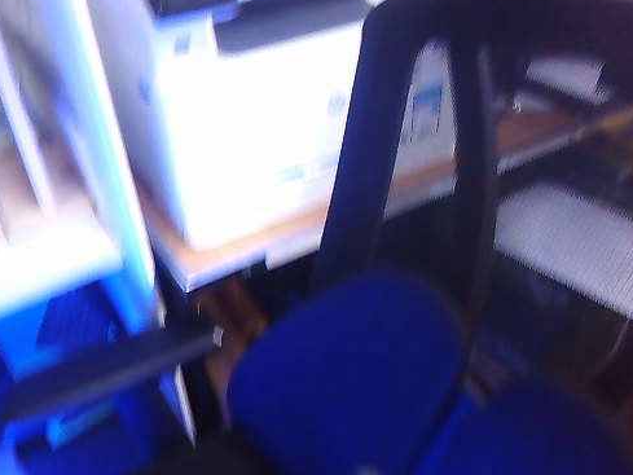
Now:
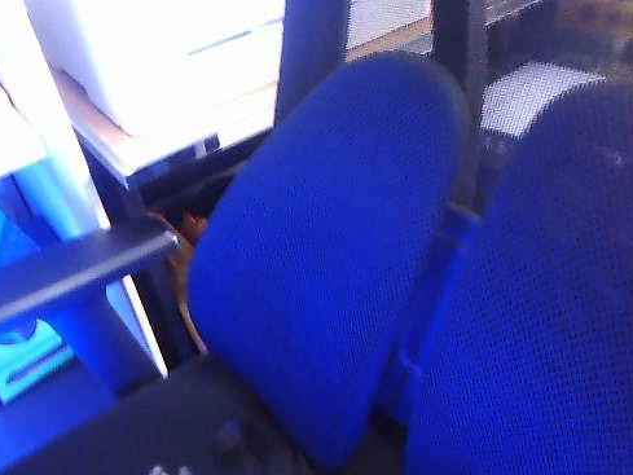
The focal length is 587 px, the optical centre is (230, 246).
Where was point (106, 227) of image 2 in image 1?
[163, 319]
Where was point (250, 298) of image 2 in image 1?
[282, 415]
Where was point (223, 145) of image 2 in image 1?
[269, 268]
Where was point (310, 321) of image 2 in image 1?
[330, 449]
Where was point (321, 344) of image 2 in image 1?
[337, 470]
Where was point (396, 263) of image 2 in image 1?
[405, 433]
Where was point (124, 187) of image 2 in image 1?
[182, 296]
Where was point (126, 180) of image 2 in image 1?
[184, 294]
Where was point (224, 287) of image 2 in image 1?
[260, 400]
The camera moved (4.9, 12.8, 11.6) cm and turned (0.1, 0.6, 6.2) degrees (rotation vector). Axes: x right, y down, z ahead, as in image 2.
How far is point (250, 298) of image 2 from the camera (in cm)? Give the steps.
In image 1: (282, 415)
Lens distortion: small
Corrected for the turn = (282, 415) rotated by (-0.1, -0.6, -6.2) degrees = (294, 410)
Shift in y = 410 - 298 = 112 px
Pixels from centre = 410 - 246 = 164 px
Depth = (focal length * move down - pixels from centre * move ahead) / shift = (587 * 12.8 - 164 * 11.6) / 112 = (7513.6 - 1902.4) / 112 = 5611.2 / 112 = 50.1 cm
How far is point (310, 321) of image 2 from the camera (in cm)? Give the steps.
In image 1: (330, 449)
Lens distortion: small
Corrected for the turn = (330, 449) rotated by (-0.1, -0.6, -6.2) degrees = (345, 438)
Shift in y = 438 - 321 = 117 px
Pixels from centre = 438 - 246 = 192 px
Depth = (focal length * move down - pixels from centre * move ahead) / shift = (587 * 12.8 - 192 * 11.6) / 117 = (7513.6 - 2227.2) / 117 = 5286.4 / 117 = 45.2 cm
